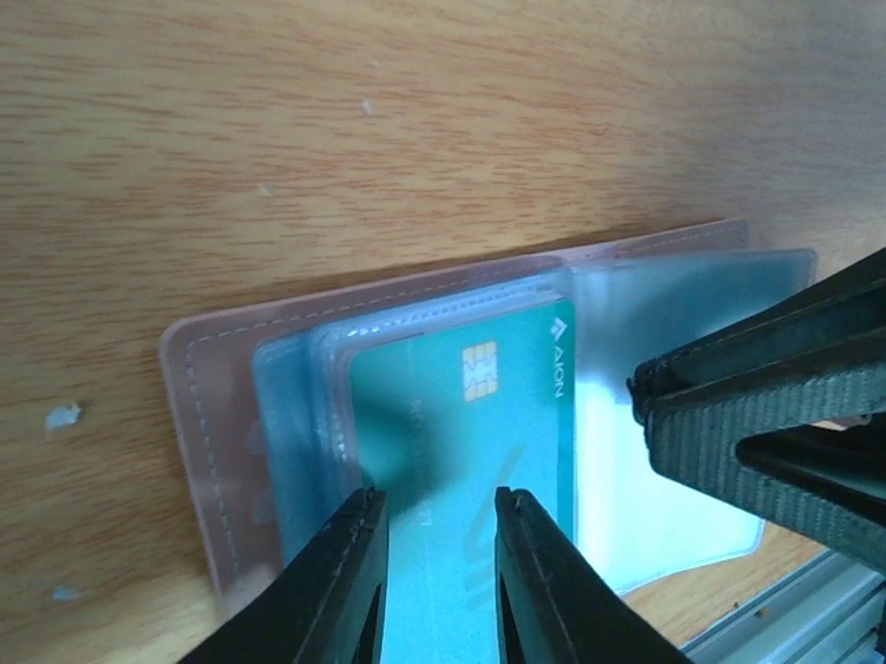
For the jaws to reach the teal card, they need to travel 0.4 centimetres to the right, 1.1 centimetres up and 1.7 centimetres forward.
